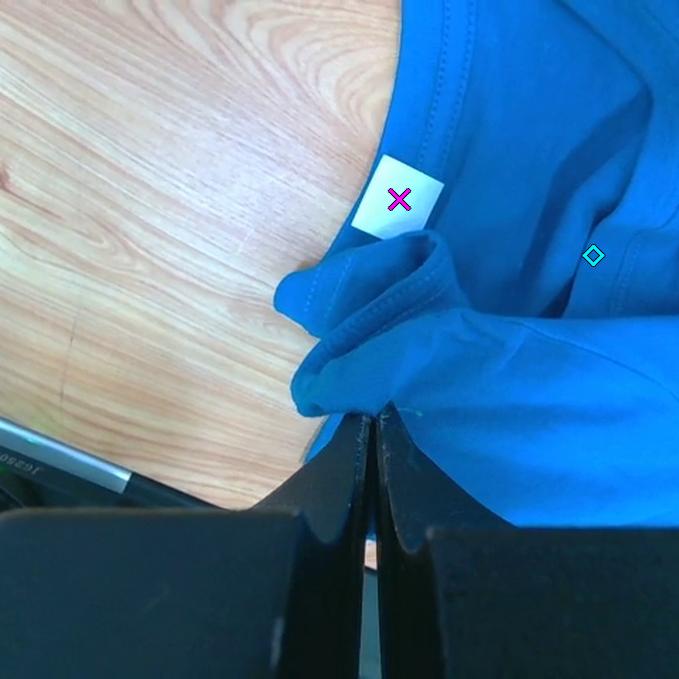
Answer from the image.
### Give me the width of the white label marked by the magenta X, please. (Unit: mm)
22 mm.

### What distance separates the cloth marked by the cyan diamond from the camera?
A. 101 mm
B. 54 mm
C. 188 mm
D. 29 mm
C

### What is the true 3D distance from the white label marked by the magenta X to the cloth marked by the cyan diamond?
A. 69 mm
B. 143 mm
A

